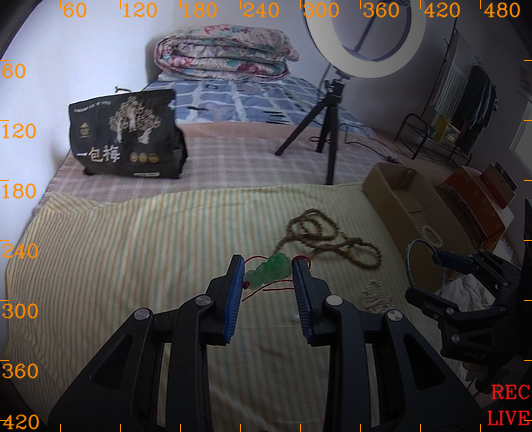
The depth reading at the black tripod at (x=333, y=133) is 13 in.
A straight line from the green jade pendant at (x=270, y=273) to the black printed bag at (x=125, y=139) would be 12 in long.
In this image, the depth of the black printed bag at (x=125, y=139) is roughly 10 in.
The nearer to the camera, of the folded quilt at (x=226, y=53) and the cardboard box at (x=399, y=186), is the cardboard box.
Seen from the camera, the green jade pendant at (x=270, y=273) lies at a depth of 4 in.
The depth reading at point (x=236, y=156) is 15 in.
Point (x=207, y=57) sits 31 in from the camera.
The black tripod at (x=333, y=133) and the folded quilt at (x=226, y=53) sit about 33 in from each other.
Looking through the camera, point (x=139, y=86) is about 27 in away.
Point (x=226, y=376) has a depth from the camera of 6 in.
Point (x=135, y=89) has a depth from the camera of 26 in.
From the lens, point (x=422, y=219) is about 14 in away.
